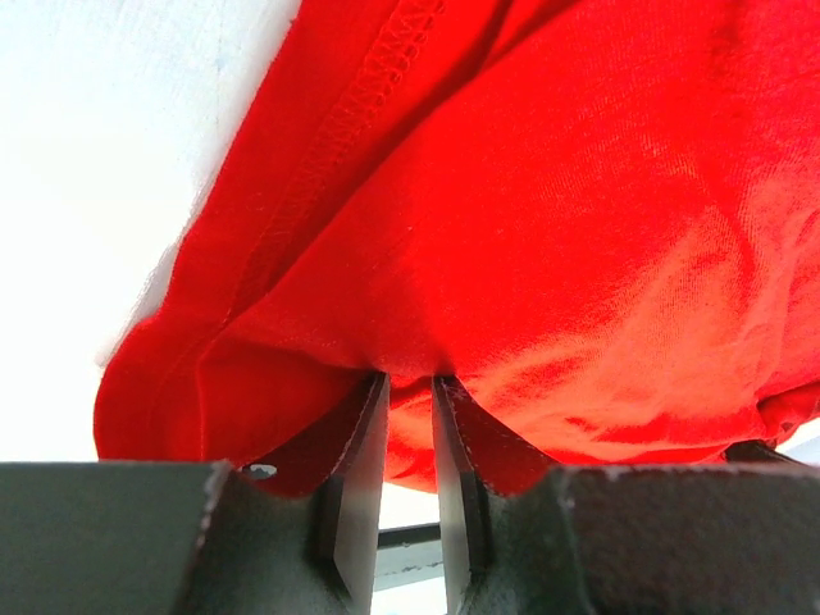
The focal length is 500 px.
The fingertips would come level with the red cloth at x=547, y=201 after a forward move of 0.6 cm.
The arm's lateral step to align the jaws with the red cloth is 3.1 cm to the right.
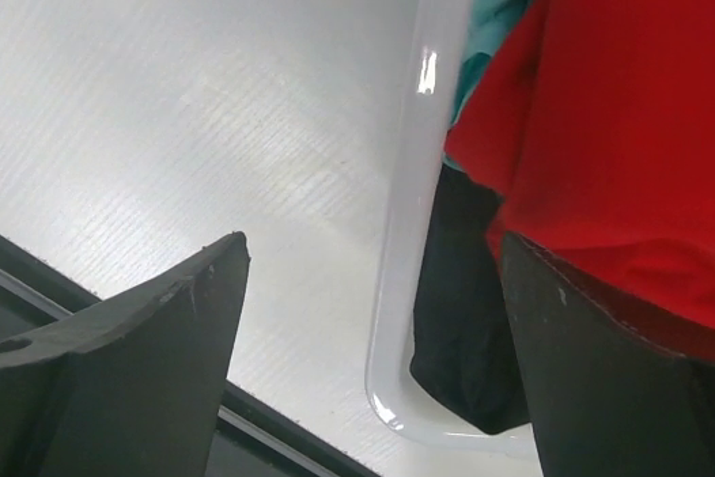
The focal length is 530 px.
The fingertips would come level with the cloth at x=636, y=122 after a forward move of 2.4 cm.
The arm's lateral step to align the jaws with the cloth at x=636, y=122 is 7.3 cm to the right.
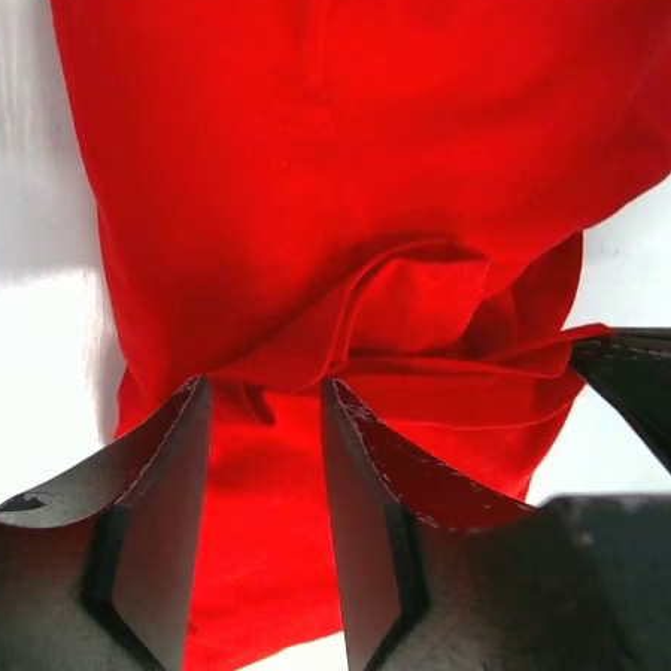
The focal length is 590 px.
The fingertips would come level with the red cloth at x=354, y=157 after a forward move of 7.0 cm.
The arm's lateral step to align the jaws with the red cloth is 2.7 cm to the right.
